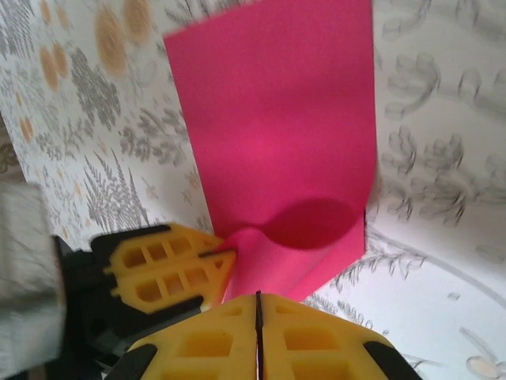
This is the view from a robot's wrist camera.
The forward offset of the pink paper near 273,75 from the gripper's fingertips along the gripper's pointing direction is 0.058 meters.
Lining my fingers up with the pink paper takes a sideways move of 0.006 meters right.
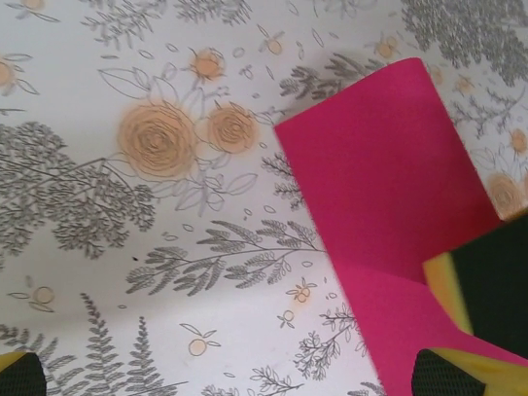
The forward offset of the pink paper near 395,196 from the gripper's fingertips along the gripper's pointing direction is 0.112 meters.
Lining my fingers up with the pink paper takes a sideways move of 0.087 meters right.
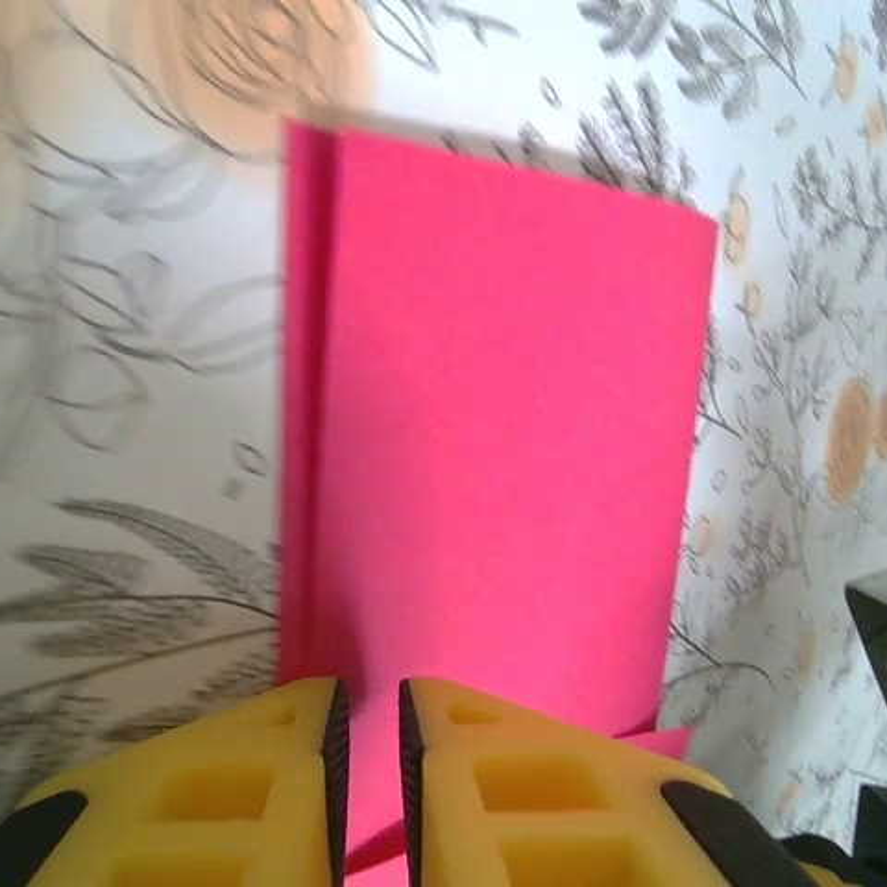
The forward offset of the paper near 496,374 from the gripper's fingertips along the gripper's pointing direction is 0.031 meters.
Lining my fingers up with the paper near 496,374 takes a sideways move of 0.018 meters right.
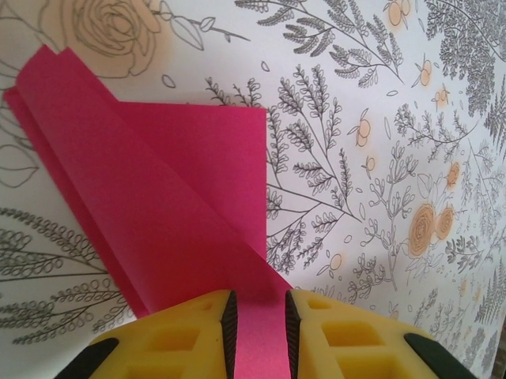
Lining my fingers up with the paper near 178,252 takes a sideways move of 0.024 meters left.
